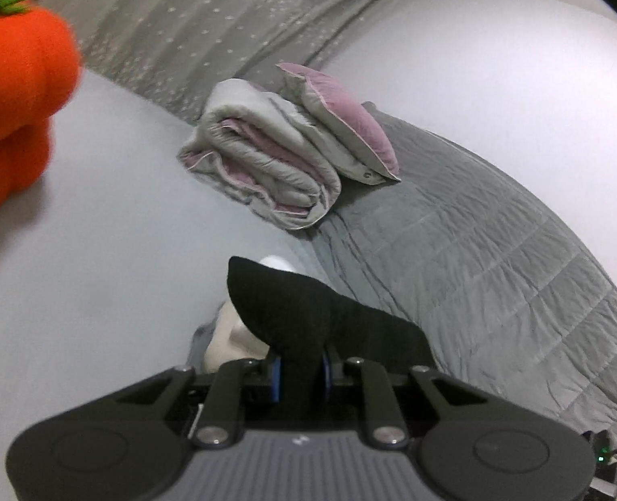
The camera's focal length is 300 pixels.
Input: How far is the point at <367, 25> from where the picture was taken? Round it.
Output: 175 cm
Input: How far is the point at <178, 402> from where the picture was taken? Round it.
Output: 7 cm
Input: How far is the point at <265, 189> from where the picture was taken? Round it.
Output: 83 cm
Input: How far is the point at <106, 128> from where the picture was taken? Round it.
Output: 55 cm
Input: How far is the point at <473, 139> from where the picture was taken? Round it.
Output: 96 cm
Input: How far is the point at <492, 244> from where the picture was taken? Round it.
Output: 67 cm
